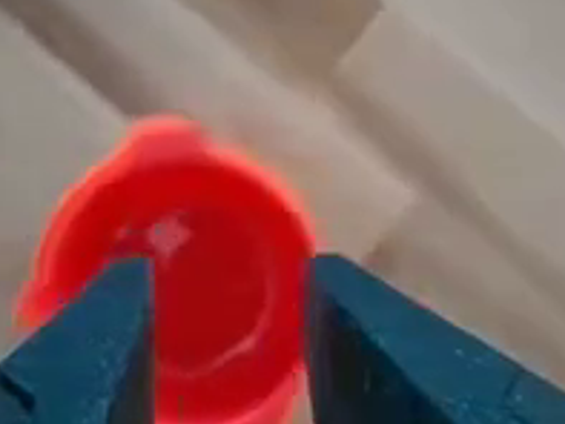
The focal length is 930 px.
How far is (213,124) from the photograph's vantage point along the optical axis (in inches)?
12.62

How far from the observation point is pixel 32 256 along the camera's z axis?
1.039ft

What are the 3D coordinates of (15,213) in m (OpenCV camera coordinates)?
(-0.093, 0.001, 0.317)

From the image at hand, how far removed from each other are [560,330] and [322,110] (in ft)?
0.349

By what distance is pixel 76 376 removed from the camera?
7.3 centimetres

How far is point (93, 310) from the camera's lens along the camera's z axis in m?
0.088

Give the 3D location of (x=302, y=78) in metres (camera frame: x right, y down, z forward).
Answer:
(0.006, -0.046, 0.322)

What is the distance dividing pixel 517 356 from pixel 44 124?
17.7 centimetres

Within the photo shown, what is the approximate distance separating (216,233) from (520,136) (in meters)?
0.110

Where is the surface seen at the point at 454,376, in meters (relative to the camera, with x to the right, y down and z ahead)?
(0.013, 0.013, 0.079)

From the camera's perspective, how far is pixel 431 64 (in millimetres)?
325

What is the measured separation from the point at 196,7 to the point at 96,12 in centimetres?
3.5

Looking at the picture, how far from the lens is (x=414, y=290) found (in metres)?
0.324

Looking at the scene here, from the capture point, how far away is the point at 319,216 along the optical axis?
0.322 m

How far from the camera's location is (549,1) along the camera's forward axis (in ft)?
1.073

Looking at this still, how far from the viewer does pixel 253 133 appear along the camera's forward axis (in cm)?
32.1
